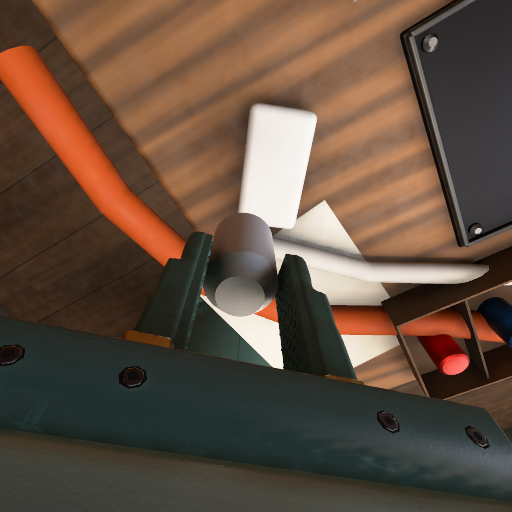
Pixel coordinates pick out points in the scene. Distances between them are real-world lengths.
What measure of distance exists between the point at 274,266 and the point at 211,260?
29 millimetres

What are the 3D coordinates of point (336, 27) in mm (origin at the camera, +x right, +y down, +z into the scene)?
(79, -225, 306)

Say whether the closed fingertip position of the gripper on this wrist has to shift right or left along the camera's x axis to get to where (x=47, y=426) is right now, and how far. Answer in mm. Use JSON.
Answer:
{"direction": "left", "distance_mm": 25}

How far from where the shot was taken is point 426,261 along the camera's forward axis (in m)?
0.430

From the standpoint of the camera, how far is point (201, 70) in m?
0.321

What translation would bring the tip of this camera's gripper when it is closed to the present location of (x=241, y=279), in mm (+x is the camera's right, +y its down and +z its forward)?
(-1, 8, -19)

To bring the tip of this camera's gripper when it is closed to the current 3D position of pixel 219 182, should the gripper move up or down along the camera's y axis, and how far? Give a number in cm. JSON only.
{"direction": "up", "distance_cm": 9.2}

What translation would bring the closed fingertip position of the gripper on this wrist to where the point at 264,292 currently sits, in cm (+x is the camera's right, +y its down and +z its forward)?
(0.9, 1.4, -1.5)

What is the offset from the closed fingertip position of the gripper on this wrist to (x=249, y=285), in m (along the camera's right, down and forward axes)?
(0.003, 0.010, -0.017)

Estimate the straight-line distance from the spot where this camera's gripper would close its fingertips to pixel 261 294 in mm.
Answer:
22

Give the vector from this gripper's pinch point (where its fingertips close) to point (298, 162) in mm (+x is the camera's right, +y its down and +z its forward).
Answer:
(51, -102, 179)

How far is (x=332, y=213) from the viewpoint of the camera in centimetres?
39.4

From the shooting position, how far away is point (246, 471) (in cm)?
4.7

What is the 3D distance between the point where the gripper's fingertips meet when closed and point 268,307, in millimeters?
277

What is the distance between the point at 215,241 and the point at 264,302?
0.044 m

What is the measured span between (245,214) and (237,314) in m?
0.064

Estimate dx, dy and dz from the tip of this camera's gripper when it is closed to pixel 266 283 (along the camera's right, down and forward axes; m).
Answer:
(0.010, 0.010, -0.014)

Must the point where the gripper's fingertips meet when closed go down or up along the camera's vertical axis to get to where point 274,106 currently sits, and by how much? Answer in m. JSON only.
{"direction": "up", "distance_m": 0.152}

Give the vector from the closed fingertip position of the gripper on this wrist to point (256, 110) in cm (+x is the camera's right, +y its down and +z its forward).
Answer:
(0.6, -14.7, 15.6)

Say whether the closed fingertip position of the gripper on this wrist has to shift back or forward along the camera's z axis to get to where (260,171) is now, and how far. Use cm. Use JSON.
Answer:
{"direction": "forward", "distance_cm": 18.3}
